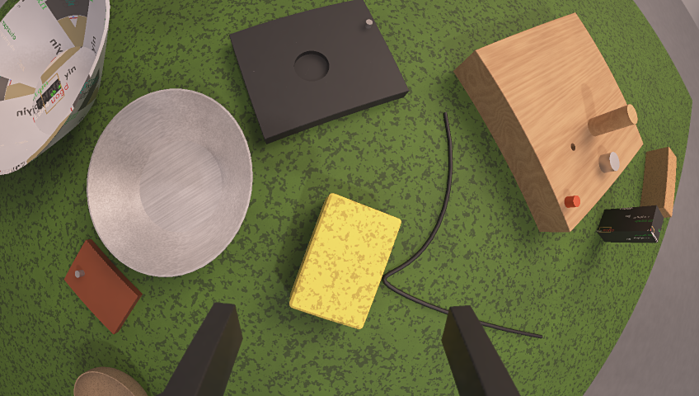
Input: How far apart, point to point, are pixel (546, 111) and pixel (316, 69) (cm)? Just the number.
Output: 22
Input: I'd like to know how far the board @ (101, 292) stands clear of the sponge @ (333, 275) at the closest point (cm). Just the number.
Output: 14
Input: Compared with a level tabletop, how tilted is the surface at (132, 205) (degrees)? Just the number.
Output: 52
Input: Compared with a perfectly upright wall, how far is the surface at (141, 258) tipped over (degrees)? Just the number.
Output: 37
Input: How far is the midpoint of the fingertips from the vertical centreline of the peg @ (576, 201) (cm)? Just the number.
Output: 24
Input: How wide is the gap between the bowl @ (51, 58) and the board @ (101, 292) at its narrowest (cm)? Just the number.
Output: 9
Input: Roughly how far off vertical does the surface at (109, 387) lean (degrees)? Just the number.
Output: 90
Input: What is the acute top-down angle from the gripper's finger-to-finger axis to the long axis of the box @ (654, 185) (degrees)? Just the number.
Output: 65
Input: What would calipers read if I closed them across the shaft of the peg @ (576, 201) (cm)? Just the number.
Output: 1
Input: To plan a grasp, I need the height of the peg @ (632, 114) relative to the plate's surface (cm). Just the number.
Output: 6
